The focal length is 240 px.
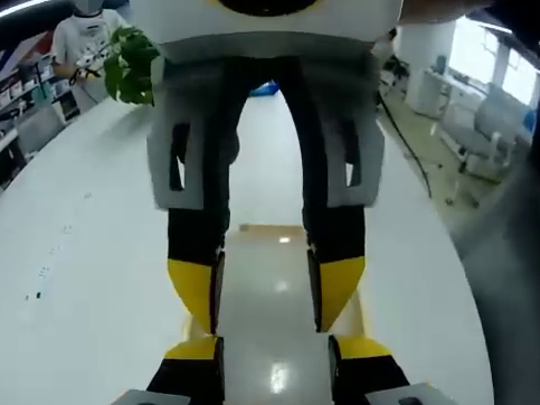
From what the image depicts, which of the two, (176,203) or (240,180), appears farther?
(240,180)

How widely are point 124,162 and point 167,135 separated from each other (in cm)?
42.6

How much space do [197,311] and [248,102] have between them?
2.063 ft

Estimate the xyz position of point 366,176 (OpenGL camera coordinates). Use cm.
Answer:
(3.8, 1.1, -8.9)

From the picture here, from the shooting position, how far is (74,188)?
0.367 metres

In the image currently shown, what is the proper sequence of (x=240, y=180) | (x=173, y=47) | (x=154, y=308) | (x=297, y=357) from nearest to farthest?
(x=173, y=47) → (x=297, y=357) → (x=154, y=308) → (x=240, y=180)

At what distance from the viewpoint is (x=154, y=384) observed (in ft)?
0.182

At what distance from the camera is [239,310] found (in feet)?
0.684

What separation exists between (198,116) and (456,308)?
30.9cm

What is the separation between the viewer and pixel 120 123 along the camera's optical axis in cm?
60.1

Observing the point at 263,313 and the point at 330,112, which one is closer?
the point at 330,112

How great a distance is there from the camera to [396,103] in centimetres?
318.2

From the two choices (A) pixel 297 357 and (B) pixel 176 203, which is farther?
(A) pixel 297 357

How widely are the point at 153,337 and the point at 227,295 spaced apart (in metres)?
0.089

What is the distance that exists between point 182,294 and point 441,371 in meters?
0.249

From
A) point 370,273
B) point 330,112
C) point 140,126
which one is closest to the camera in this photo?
point 330,112

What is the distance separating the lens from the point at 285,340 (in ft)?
0.612

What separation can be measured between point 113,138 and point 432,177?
2.190 meters

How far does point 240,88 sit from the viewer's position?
0.089 metres

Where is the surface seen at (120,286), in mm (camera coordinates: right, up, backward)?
(-174, -92, -220)

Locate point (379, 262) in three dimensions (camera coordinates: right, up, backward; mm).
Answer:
(127, -67, -247)

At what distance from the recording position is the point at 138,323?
19.0 cm

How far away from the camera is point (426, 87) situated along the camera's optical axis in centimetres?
262.1
